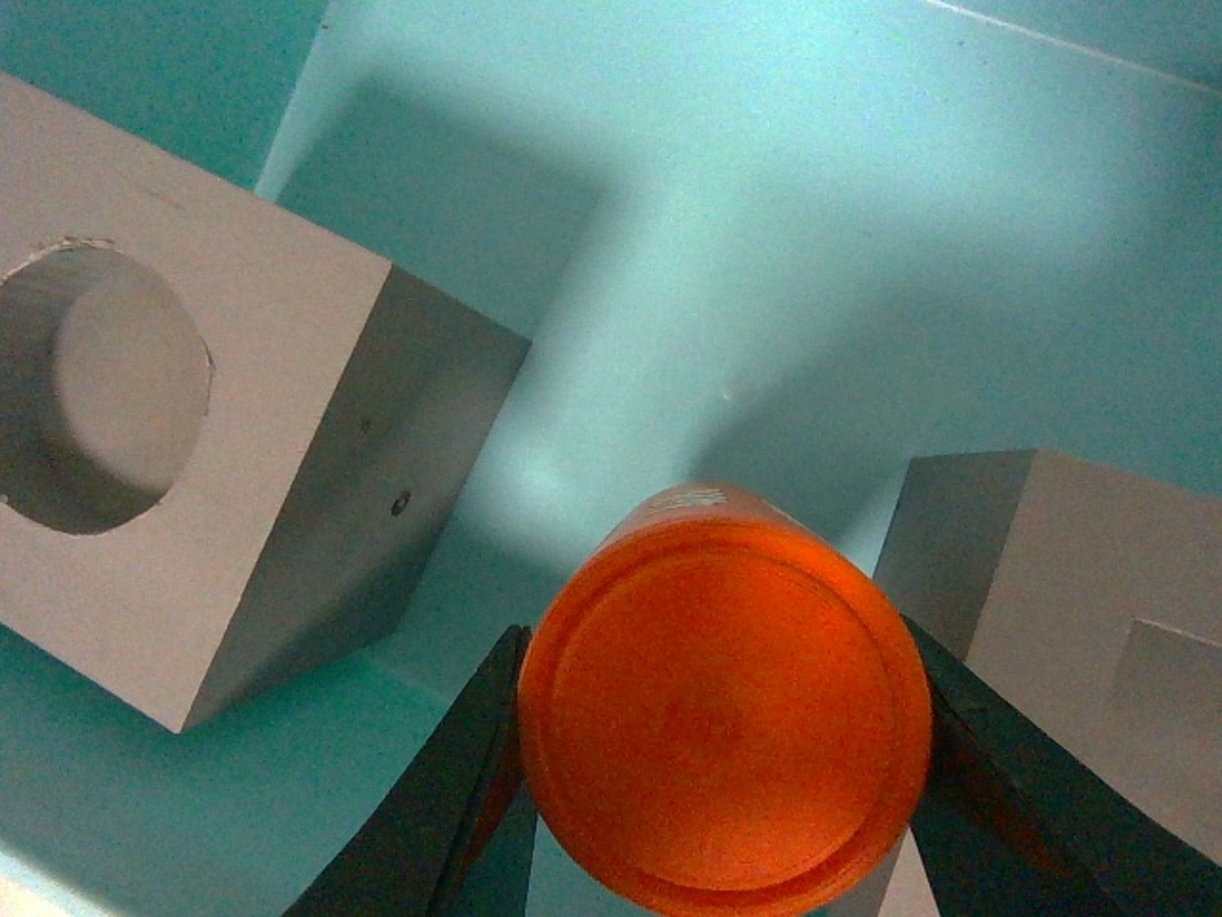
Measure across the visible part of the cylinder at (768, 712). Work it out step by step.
Actual size ≈ 4.4 cm
Opposite edges: (520, 712), (930, 712)
Size in pixels = 930 - 520 = 410 px
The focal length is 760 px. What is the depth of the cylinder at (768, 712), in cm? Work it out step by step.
Distance from the camera = focal length × actual size / size in pixels = 760 × 4.4 / 410 = 8.2 cm
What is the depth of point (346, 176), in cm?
21.7
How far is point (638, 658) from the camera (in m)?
0.083
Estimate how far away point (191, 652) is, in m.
0.132
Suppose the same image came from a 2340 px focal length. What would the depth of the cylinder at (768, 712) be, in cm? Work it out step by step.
Distance from the camera = focal length × actual size / size in pixels = 2340 × 4.4 / 410 = 25.1 cm
